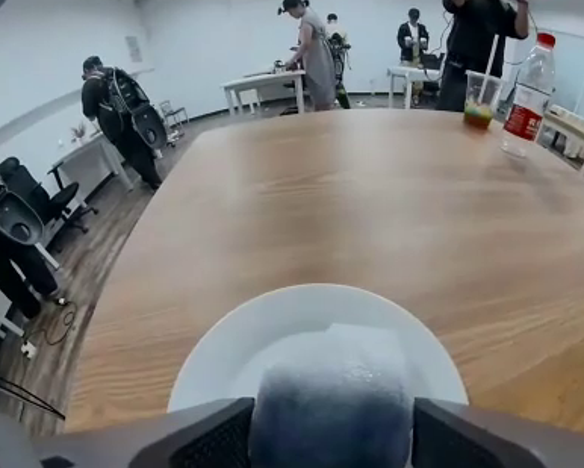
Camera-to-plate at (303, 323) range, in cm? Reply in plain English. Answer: Maybe 13.1cm.
